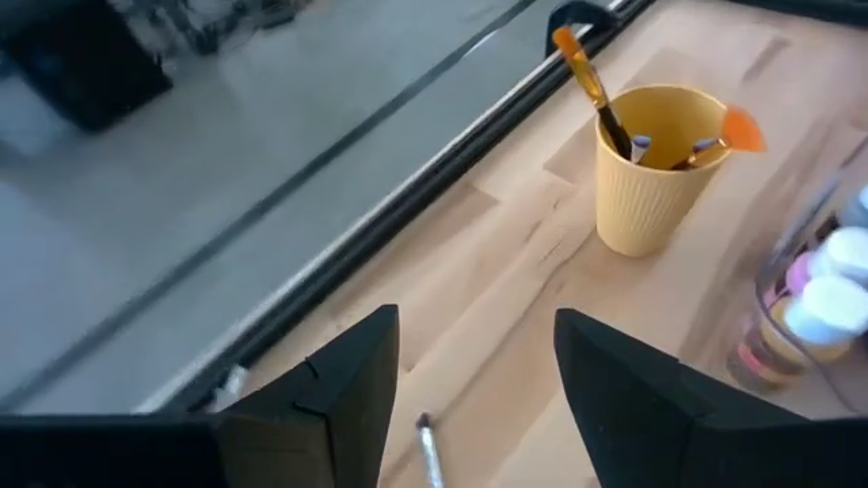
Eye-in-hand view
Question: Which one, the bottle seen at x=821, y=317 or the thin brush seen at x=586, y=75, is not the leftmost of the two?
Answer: the bottle

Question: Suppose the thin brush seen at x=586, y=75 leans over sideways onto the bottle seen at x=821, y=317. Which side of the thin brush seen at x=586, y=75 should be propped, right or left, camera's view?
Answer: right

